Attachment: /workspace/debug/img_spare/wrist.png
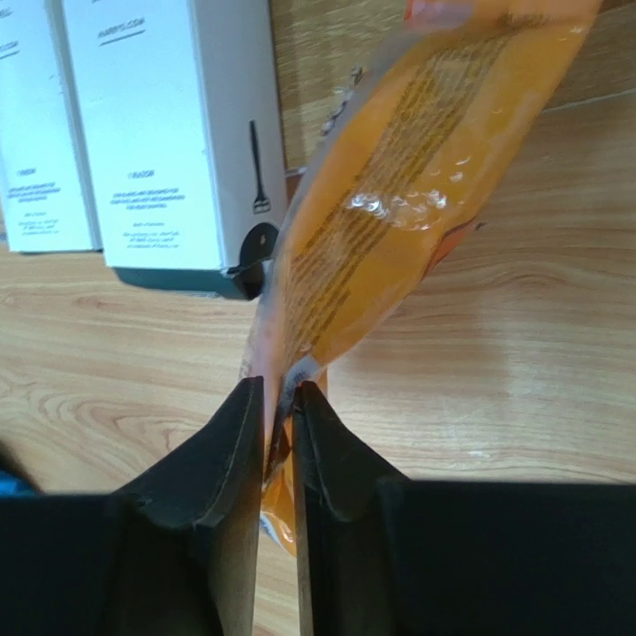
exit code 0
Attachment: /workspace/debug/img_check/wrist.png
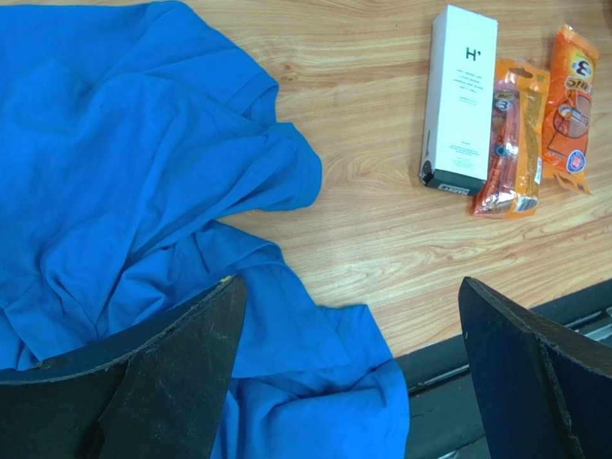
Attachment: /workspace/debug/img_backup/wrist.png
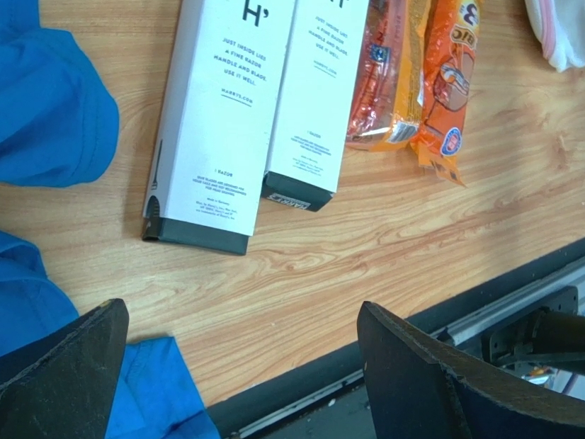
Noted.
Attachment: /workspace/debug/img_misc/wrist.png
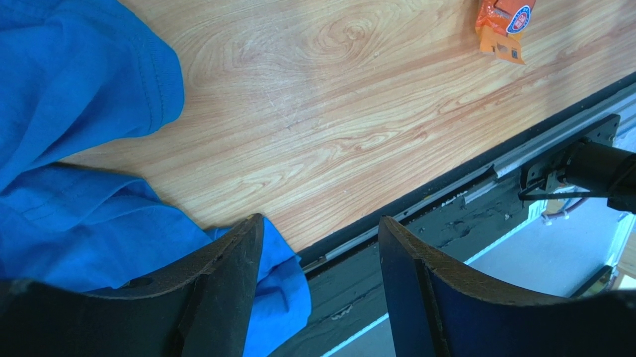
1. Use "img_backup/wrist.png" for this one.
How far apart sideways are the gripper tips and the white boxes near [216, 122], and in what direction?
left by 1.5 cm
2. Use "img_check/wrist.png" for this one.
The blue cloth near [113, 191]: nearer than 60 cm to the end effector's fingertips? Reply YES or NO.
YES
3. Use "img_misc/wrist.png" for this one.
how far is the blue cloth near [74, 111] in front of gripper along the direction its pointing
4.1 cm
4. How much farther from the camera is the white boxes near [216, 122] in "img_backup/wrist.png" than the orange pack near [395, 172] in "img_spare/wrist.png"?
12.2 cm
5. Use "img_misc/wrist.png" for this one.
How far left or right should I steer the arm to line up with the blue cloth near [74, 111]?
left by 11.8 cm
